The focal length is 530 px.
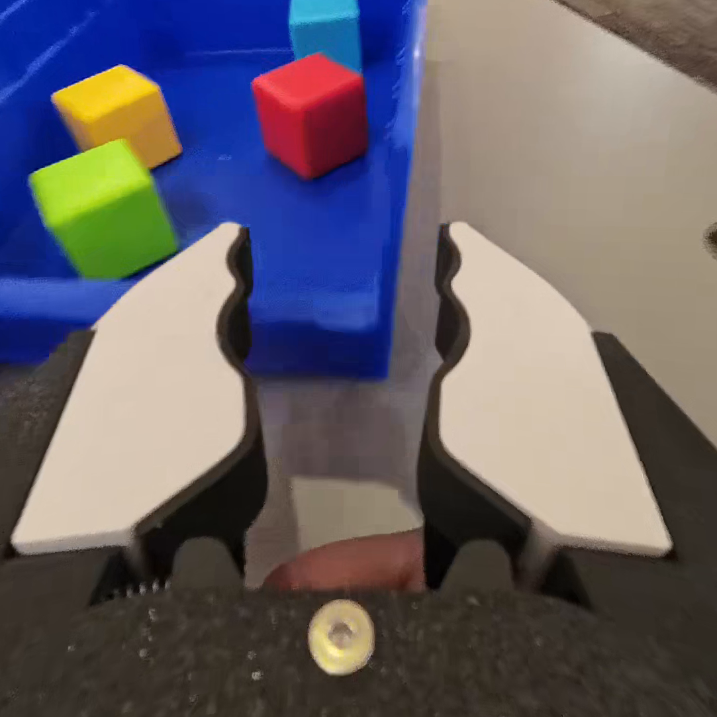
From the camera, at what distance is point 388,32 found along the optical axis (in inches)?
12.57

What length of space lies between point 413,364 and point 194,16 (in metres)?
0.303

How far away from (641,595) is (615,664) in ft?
0.037

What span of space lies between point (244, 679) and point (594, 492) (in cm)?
4.5

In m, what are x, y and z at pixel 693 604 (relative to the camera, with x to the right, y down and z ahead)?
(0.035, 0.025, 0.062)

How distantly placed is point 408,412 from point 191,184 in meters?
0.168

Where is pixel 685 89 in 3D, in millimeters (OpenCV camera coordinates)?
(186, -155, 285)

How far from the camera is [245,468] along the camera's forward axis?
0.242 ft

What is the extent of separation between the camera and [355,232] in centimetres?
23.2

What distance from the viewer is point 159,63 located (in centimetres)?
34.8

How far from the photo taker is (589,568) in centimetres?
6.4

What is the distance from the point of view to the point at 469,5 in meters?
0.371

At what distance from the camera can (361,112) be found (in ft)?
0.802

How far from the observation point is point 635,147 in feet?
0.853

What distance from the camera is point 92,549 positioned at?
0.064 meters

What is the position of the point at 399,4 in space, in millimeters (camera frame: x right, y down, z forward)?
(26, -226, 306)
